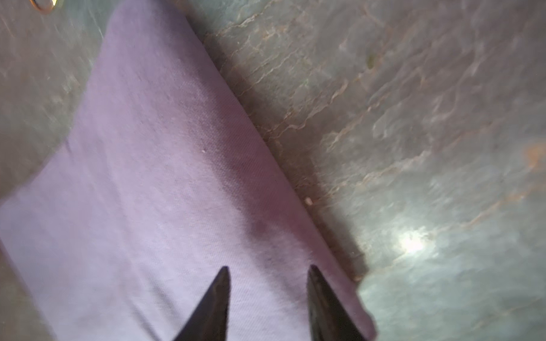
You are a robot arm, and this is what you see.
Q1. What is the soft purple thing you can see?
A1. It is a piece of cloth.

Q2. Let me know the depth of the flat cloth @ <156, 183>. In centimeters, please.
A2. roughly 12.9 cm

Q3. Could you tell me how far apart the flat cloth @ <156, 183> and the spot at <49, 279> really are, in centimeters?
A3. roughly 19.8 cm

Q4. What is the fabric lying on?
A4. The fabric is lying on a grey, veined surface that looks like stone.

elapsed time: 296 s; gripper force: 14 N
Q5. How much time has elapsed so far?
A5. 296 seconds have elapsed.

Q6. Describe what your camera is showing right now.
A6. A purple cloth lies on a grey, stone-like surface with pale brown veins, with two dark gripper tips at the bottom and a bright reflection at the right.

